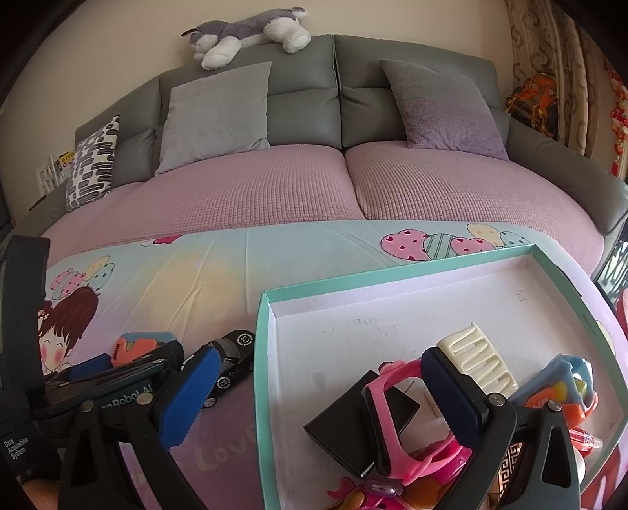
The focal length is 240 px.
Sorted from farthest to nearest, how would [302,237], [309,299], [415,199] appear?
[415,199]
[302,237]
[309,299]

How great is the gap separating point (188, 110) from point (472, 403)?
0.925 metres

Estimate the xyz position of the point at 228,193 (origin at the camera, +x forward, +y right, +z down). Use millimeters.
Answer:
(405, -165, -154)

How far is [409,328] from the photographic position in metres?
0.172

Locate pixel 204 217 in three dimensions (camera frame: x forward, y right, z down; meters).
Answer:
(0.365, -0.191, -0.100)

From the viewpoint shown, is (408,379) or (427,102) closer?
(408,379)

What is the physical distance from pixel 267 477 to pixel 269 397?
5.4 centimetres

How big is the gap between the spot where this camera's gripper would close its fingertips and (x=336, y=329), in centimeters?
5.2

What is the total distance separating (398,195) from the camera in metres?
0.379

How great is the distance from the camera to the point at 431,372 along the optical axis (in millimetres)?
92

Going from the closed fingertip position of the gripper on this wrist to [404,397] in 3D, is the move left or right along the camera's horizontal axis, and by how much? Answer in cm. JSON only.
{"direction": "right", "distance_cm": 4.5}

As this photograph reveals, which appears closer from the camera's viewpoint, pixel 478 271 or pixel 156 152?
pixel 478 271

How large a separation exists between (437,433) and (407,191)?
37.2 centimetres

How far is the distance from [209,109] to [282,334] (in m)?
0.773

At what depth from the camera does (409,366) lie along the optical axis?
0.117 m

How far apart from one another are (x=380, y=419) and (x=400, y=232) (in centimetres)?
22.2

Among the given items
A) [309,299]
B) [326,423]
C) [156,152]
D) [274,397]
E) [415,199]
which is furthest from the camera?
[156,152]

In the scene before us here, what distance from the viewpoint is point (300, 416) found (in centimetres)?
13.4

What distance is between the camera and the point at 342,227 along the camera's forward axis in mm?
285

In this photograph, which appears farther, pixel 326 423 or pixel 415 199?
pixel 415 199

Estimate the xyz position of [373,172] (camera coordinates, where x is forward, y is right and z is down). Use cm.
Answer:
(47.8, 11.8, -22.5)

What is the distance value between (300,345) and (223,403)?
0.234ft

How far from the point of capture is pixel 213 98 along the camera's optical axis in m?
0.574

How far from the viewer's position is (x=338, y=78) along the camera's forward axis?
701 mm

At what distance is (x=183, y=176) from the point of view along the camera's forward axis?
532 millimetres

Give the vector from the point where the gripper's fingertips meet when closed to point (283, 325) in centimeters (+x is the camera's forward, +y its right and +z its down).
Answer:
(5.6, -2.9, 0.1)

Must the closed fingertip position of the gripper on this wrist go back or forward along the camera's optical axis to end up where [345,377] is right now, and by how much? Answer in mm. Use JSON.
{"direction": "forward", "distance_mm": 22}
